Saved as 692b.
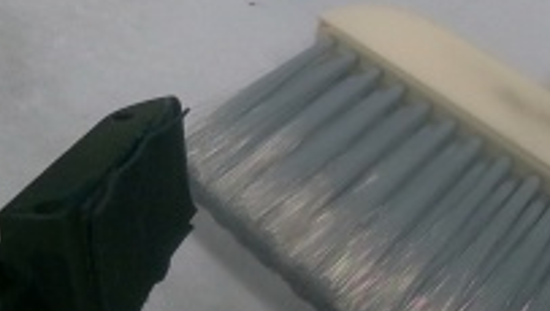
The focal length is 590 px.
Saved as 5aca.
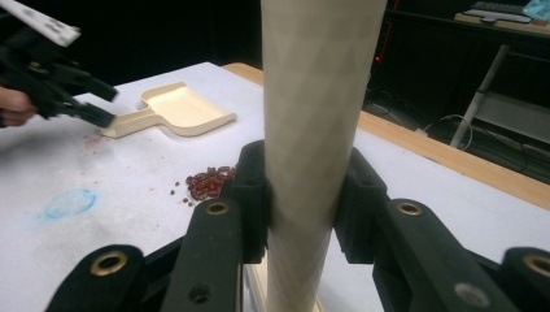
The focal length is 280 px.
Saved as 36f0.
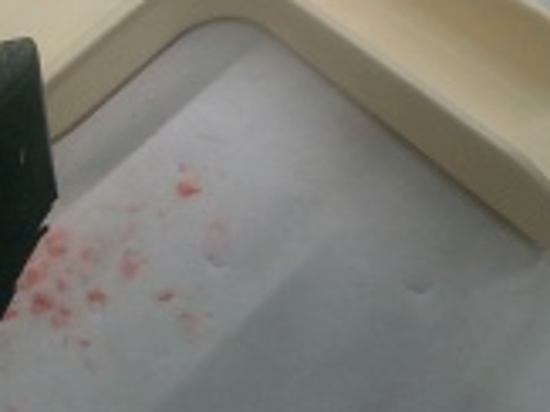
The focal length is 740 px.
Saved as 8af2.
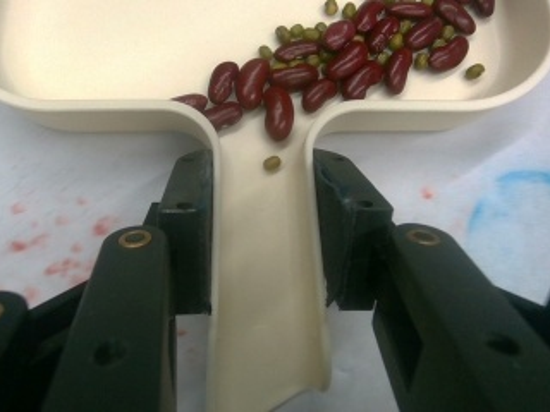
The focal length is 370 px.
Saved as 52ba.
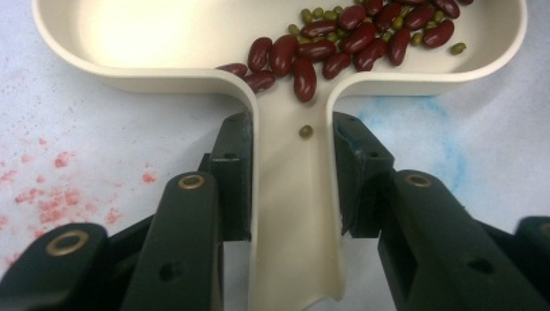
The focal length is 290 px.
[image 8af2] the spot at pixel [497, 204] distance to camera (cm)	11.9
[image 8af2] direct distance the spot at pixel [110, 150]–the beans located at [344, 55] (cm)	7.6
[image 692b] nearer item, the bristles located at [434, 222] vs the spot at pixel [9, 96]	bristles located at [434, 222]
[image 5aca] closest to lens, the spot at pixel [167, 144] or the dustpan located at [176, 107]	spot at pixel [167, 144]
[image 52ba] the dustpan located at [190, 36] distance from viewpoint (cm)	11.1
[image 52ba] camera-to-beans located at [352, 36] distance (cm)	10.8
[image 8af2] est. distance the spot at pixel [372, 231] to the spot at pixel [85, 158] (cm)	8.9
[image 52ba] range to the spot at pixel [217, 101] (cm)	10.9
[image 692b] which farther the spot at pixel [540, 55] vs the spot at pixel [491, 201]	spot at pixel [540, 55]
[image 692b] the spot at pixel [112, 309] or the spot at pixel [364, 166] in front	spot at pixel [112, 309]
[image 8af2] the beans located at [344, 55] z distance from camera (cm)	10.9
